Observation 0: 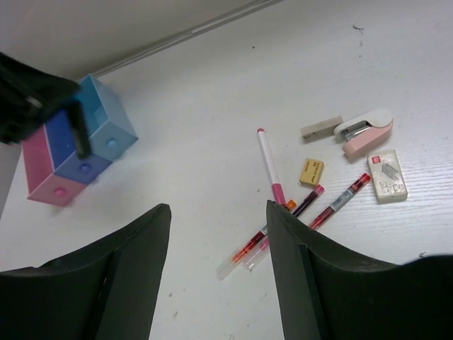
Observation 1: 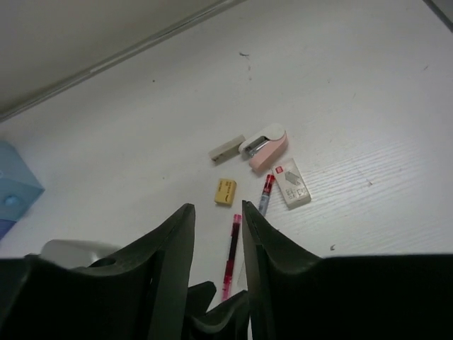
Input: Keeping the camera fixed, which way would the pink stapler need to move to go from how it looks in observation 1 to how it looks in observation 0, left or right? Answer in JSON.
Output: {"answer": "right"}
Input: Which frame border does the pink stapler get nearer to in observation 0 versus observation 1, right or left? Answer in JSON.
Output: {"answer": "right"}
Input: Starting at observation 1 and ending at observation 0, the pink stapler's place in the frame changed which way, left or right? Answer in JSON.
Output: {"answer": "right"}
